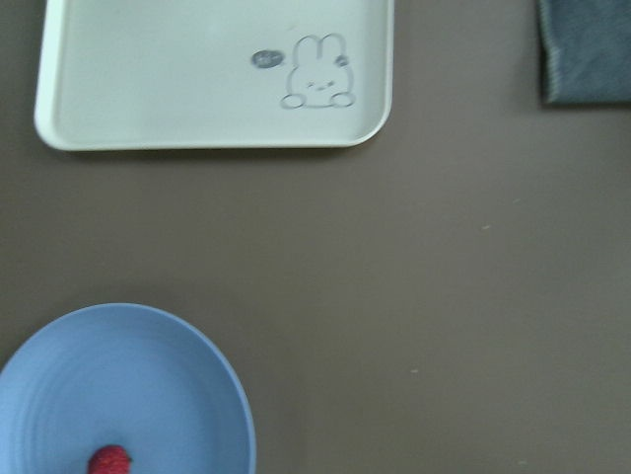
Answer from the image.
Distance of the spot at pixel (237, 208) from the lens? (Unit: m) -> 0.378 meters.
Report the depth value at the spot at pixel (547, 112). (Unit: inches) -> 14.0 inches.
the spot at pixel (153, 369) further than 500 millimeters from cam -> Nope.
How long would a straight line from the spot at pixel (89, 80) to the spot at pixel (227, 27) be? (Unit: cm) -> 13.2 centimeters.
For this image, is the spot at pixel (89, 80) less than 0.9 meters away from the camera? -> Yep.
